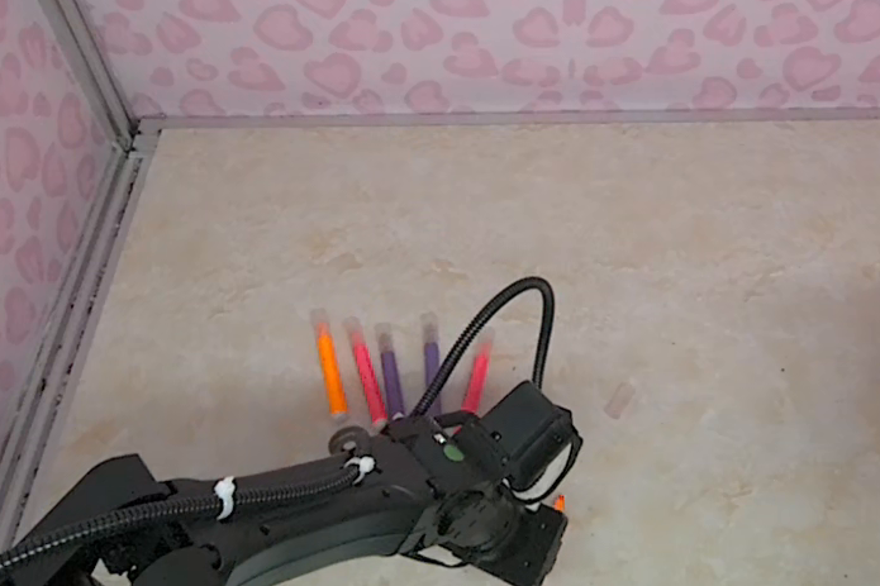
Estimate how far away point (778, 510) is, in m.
0.906
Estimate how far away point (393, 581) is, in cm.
86.2
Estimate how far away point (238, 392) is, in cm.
99.2
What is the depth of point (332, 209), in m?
1.150
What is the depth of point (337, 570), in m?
0.868
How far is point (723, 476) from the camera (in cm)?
92.4
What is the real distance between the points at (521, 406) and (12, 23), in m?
0.733
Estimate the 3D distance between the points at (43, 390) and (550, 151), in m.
0.643
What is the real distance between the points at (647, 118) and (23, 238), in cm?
75.9
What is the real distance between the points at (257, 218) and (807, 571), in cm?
71.5
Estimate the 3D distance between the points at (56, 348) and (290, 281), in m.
0.270
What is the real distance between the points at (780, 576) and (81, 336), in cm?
77.5
